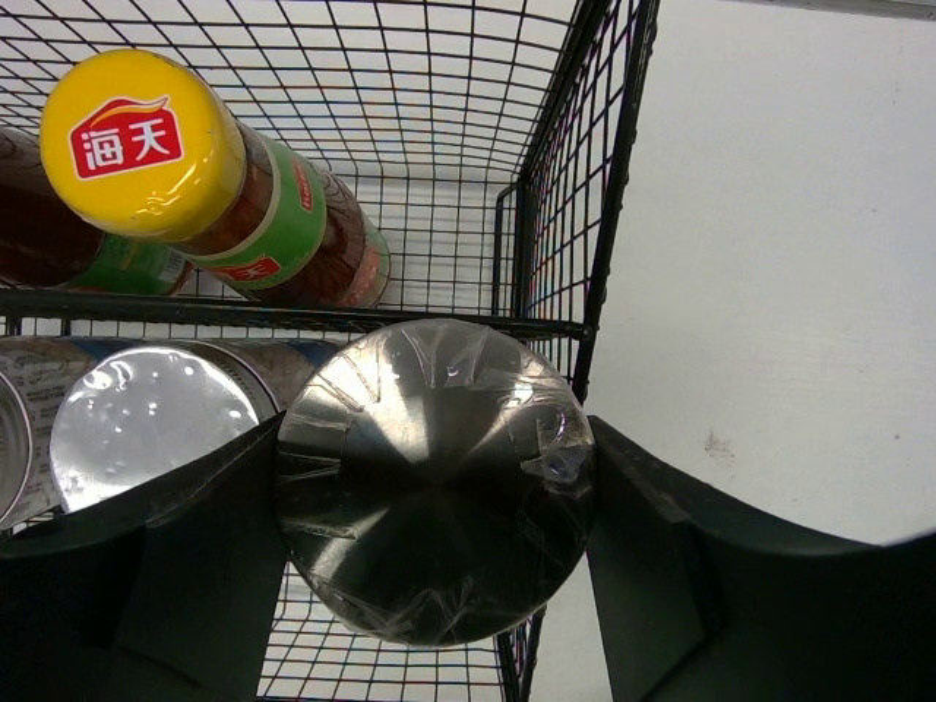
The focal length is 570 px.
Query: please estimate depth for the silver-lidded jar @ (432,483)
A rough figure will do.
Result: 11 cm.
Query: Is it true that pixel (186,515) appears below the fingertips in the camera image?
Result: Yes.
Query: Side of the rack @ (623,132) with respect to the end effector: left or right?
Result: Right.
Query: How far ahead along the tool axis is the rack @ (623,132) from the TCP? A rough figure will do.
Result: 3 cm.
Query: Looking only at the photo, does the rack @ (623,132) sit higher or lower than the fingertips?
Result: Higher.
